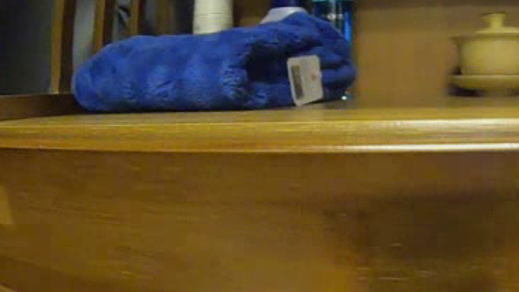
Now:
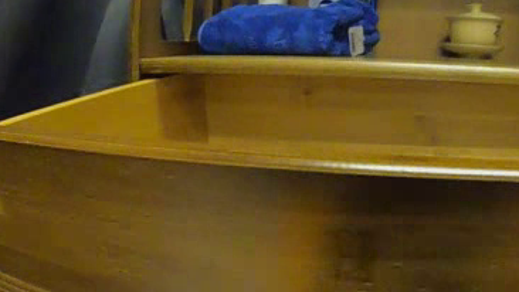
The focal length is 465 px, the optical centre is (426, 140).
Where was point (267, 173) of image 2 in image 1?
moved
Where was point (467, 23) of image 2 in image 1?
[484, 44]
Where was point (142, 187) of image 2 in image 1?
moved
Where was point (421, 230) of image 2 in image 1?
moved
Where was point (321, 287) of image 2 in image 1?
moved
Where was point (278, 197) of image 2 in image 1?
moved
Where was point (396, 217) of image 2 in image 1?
moved
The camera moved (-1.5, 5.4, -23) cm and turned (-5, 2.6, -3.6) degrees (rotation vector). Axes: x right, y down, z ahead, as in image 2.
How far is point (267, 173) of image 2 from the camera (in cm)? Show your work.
Match in image 1: it moved, so can't triangulate
Depth ≈ 13.3 cm
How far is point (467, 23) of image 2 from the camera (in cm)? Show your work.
Match in image 1: (484, 44)
Lens distortion: too large to triangulate
Depth ≈ 67.7 cm
